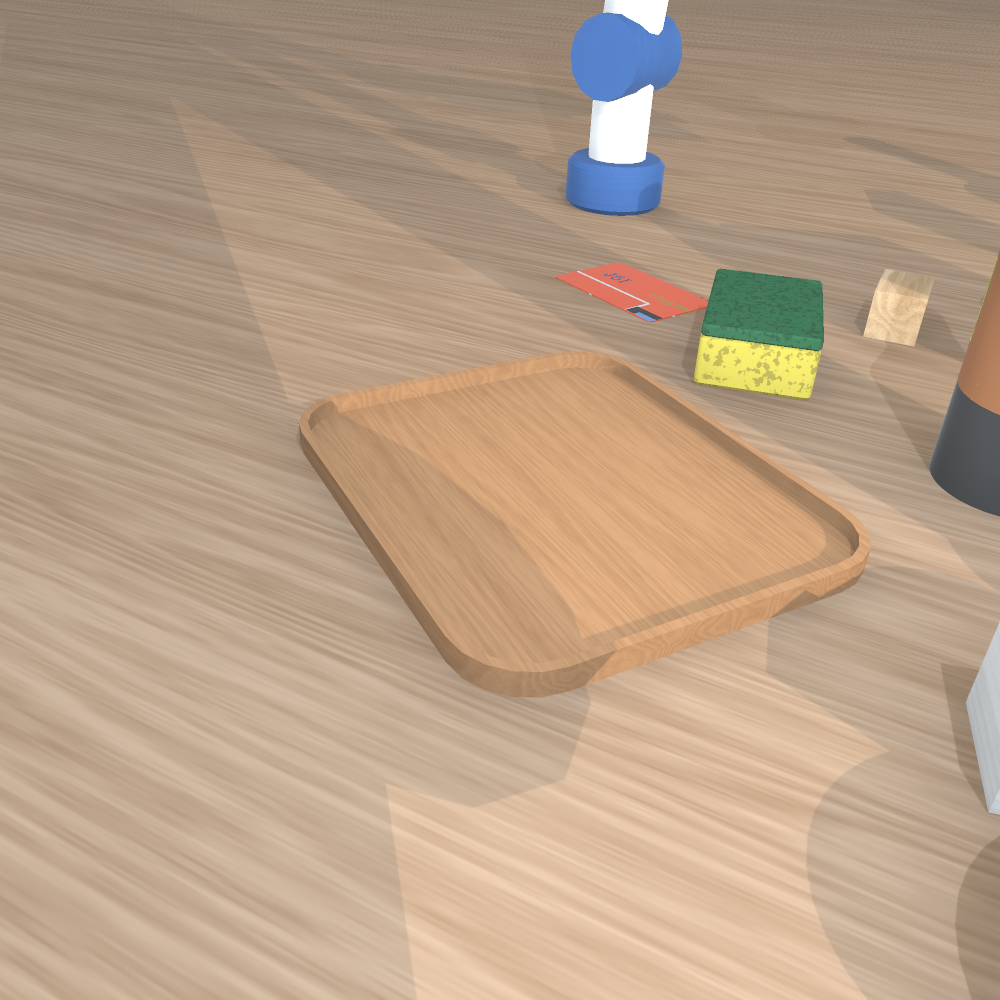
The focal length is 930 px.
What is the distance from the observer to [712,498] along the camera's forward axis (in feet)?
1.190

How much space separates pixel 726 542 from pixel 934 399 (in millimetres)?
182

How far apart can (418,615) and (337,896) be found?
0.325ft

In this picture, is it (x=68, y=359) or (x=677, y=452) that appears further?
(x=68, y=359)

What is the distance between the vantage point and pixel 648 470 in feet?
1.244

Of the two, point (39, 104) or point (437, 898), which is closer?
point (437, 898)

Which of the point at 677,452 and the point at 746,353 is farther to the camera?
the point at 746,353

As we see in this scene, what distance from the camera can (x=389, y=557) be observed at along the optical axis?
1.023 ft

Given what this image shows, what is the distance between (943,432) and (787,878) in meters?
0.226

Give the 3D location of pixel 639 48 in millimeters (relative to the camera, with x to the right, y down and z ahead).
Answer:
(95, -306, 632)

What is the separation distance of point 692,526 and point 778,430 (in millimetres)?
99

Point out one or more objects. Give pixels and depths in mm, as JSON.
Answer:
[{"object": "sponge", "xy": [761, 334], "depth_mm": 433}, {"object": "card", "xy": [634, 291], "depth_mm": 560}]

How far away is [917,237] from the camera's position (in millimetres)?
678

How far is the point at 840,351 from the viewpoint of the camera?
497 mm

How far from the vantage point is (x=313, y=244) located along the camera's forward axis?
61.6cm

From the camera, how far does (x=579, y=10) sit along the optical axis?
6.603ft

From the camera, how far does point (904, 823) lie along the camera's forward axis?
9.44 inches

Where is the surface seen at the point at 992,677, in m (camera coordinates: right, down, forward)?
(0.136, 0.049, 0.258)
